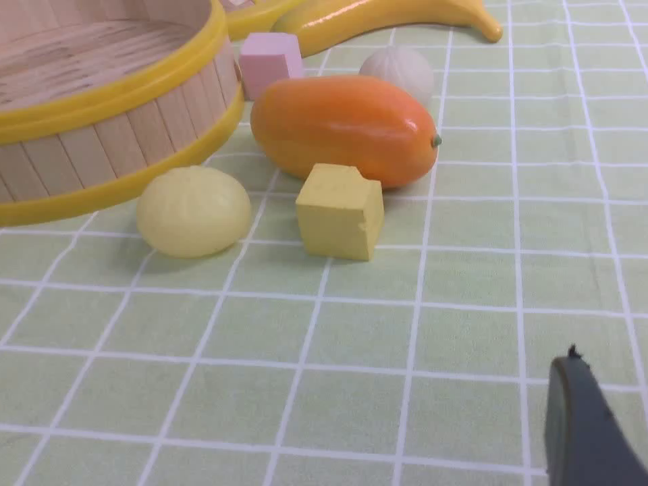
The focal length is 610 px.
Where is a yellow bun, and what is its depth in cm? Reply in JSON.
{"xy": [192, 210], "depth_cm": 30.6}
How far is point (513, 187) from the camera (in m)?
0.34
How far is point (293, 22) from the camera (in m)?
0.47
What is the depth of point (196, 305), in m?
0.30
